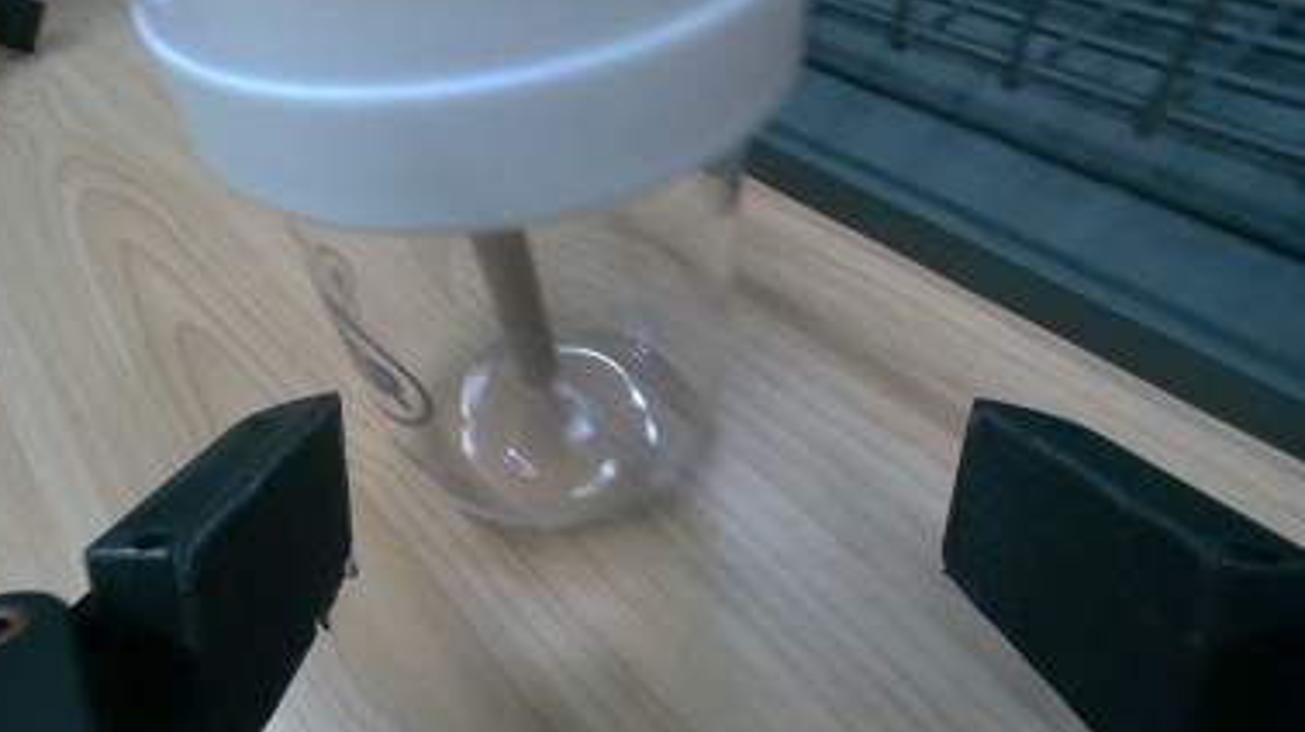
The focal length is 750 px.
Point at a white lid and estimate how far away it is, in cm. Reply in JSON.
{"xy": [398, 108], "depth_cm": 6.8}
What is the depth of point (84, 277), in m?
0.221
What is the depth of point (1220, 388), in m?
0.154
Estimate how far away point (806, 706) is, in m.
0.130
